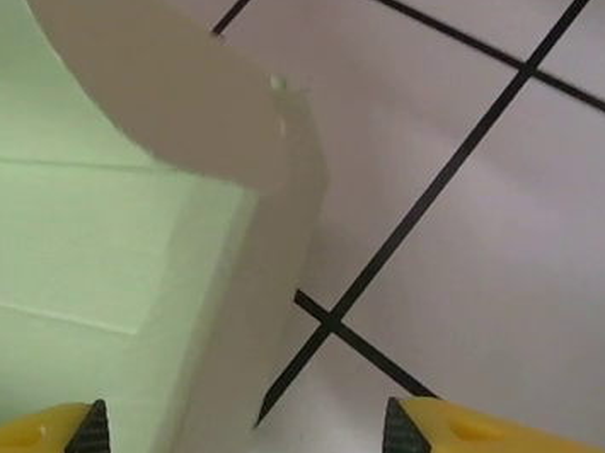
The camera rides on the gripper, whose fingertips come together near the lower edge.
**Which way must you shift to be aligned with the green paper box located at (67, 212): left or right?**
Left

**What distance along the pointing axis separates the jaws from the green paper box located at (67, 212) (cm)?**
Roughly 12.0 centimeters

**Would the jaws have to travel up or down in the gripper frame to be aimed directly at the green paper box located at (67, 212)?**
Down

